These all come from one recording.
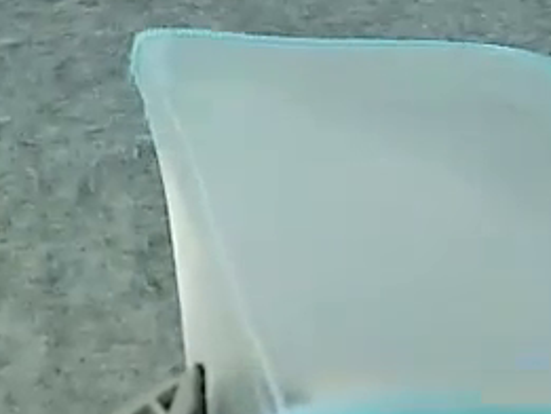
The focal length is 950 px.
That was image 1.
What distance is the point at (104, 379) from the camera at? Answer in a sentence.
Measured from the camera, the point at (104, 379) is 21.6 cm away.
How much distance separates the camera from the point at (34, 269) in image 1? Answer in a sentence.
Looking through the camera, the point at (34, 269) in image 1 is about 23.5 cm away.
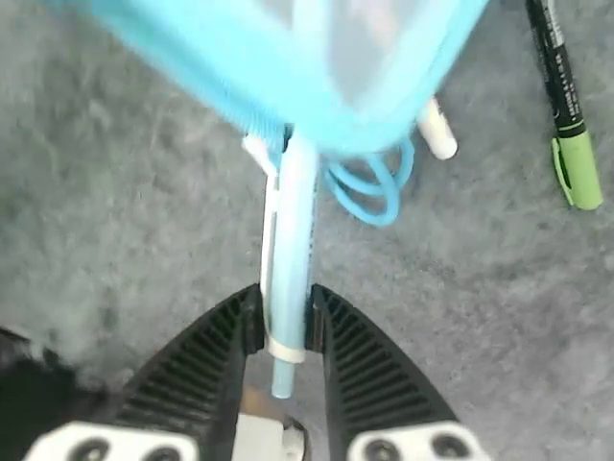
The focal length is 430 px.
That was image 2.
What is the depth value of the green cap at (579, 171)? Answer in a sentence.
In camera coordinates, the green cap at (579, 171) has a depth of 20.5 cm.
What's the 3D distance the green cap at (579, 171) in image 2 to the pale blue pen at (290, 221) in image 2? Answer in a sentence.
A straight line from the green cap at (579, 171) in image 2 to the pale blue pen at (290, 221) in image 2 would be 16.0 cm long.
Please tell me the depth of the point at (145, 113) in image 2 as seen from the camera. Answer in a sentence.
The distance from the camera to the point at (145, 113) in image 2 is 20.5 cm.
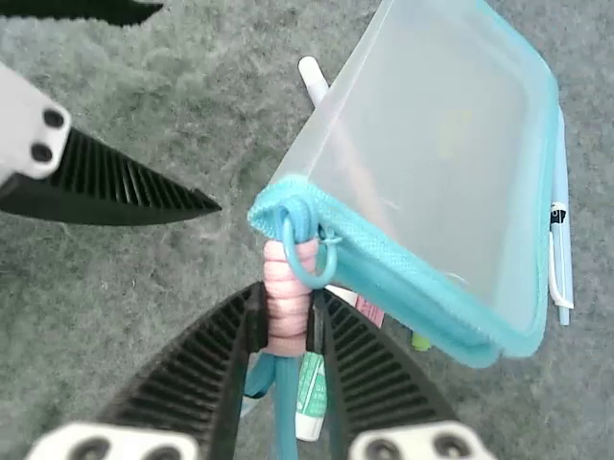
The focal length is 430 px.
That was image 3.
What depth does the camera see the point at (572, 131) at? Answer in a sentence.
The estimated depth of the point at (572, 131) from the camera is 29.3 cm.
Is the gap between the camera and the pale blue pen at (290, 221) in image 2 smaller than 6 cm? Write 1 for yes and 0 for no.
0
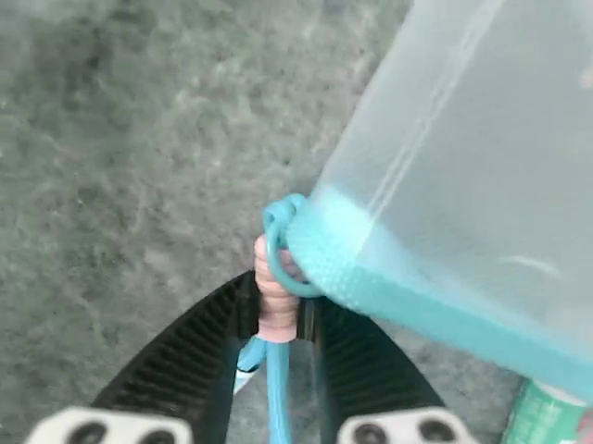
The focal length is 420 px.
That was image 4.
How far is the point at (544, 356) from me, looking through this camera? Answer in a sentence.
In camera coordinates, the point at (544, 356) has a depth of 12.9 cm.
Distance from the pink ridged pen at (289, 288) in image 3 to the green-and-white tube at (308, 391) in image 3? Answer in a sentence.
The Euclidean distance from the green-and-white tube at (308, 391) in image 3 to the pink ridged pen at (289, 288) in image 3 measures 12.2 cm.
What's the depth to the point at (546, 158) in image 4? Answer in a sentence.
From where the picture was taken, the point at (546, 158) in image 4 is about 11.4 cm away.
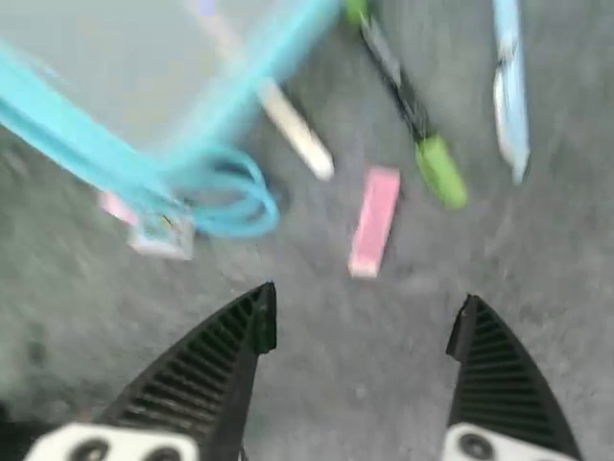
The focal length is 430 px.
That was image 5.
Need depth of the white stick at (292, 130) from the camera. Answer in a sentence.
The white stick at (292, 130) has a depth from the camera of 22.6 cm.
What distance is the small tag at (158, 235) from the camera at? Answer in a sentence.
By my estimate, the small tag at (158, 235) is 24.3 cm from the camera.
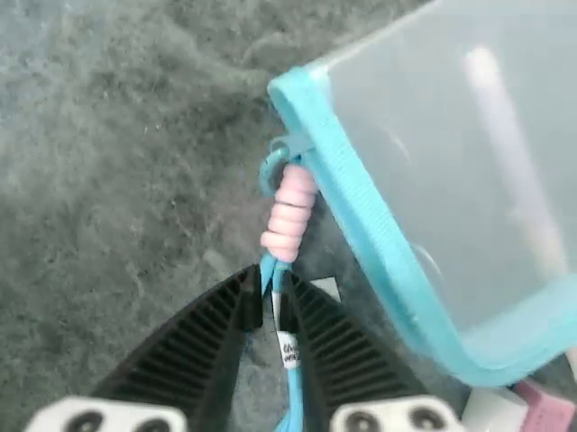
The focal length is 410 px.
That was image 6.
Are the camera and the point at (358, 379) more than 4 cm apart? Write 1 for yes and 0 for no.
1
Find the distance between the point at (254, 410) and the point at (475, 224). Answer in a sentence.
The Euclidean distance from the point at (254, 410) to the point at (475, 224) measures 11.9 cm.
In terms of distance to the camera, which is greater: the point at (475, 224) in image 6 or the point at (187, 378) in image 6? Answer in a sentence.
For the point at (475, 224) in image 6 versus the point at (187, 378) in image 6, the deeper object is the point at (475, 224) in image 6.
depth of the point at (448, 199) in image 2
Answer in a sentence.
The depth of the point at (448, 199) in image 2 is 21.9 cm.
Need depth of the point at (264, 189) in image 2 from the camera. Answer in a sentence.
The point at (264, 189) in image 2 sits 21.8 cm from the camera.
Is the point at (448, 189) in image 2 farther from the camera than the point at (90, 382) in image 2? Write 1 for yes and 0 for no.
0
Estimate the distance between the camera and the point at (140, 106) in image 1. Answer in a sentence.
Measured from the camera, the point at (140, 106) in image 1 is 26.7 cm away.
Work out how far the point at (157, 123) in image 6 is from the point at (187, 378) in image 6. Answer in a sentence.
Measured in 3D, the distance from the point at (157, 123) in image 6 to the point at (187, 378) in image 6 is 11.1 cm.
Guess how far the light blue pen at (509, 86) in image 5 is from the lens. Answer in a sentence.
From the lens, the light blue pen at (509, 86) in image 5 is about 23.1 cm away.
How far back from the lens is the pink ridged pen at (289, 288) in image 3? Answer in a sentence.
The pink ridged pen at (289, 288) in image 3 appears at a camera distance of 13.3 cm.
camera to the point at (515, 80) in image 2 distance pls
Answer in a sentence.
The depth at the point at (515, 80) in image 2 is 19.9 cm.
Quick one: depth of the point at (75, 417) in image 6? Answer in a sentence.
In camera coordinates, the point at (75, 417) in image 6 has a depth of 7.0 cm.
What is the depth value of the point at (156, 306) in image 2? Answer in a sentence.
Seen from the camera, the point at (156, 306) in image 2 lies at a depth of 24.5 cm.
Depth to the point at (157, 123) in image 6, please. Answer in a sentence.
The camera is separated from the point at (157, 123) in image 6 by 16.4 cm.
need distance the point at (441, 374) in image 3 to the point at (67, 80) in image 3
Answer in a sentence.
The actual distance between the point at (441, 374) in image 3 and the point at (67, 80) in image 3 is close to 27.0 cm.
